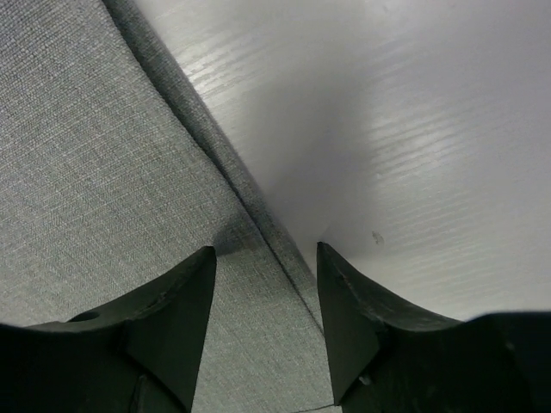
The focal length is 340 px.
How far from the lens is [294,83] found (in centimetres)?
12.0

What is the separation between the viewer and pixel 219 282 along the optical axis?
0.540 ft

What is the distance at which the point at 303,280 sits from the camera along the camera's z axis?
15.7cm

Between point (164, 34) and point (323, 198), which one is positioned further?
point (323, 198)

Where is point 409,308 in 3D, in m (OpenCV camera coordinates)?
(0.031, 0.023, 0.079)

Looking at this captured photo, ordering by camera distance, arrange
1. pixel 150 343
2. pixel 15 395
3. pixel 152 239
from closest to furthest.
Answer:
pixel 15 395, pixel 150 343, pixel 152 239

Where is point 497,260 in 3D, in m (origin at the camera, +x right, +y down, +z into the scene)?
(0.092, 0.021, 0.140)

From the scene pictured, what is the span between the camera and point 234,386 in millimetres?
202

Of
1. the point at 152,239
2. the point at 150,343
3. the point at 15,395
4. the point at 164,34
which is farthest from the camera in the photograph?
the point at 152,239

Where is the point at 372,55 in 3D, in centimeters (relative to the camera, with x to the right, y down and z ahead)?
(3.2, -5.1, 11.2)

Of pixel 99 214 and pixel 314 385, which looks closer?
pixel 99 214

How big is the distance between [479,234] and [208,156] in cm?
11.4

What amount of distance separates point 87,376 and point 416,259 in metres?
0.128

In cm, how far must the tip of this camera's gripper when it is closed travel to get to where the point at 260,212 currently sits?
1.9

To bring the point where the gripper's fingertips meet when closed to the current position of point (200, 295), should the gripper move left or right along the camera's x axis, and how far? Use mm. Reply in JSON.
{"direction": "left", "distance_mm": 21}

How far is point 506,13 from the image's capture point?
0.336 feet

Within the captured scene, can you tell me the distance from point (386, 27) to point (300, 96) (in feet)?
0.115

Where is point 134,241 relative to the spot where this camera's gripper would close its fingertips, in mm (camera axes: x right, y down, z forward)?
(-62, -4, 11)

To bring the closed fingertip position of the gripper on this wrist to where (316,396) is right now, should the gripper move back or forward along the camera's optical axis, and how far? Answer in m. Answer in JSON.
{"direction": "forward", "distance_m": 0.047}

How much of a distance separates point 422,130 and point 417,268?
0.198 ft

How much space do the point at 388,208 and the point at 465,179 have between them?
30 millimetres

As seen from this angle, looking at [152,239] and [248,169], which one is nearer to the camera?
[248,169]

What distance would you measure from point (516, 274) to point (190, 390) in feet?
0.448

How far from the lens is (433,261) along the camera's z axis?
0.475 feet

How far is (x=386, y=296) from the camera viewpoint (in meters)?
0.089

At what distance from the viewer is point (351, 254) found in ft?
0.486

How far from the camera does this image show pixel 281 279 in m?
0.159
